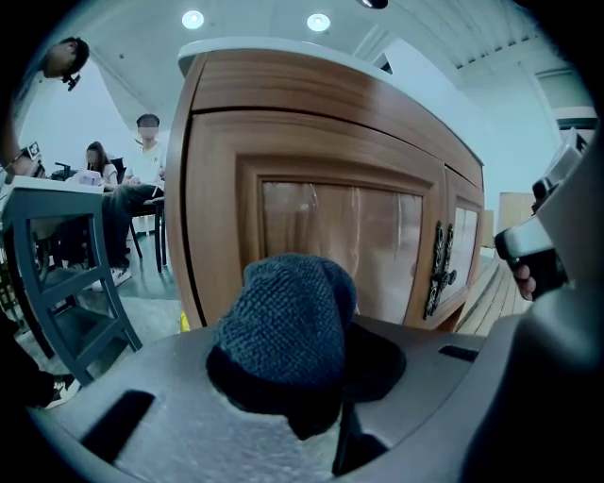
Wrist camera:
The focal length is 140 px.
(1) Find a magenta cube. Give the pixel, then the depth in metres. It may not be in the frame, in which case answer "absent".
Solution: absent
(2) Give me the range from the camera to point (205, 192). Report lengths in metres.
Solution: 0.078 metres
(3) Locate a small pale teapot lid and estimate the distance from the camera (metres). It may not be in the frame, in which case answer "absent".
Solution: absent
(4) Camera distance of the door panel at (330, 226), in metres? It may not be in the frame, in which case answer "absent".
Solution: 0.110 metres
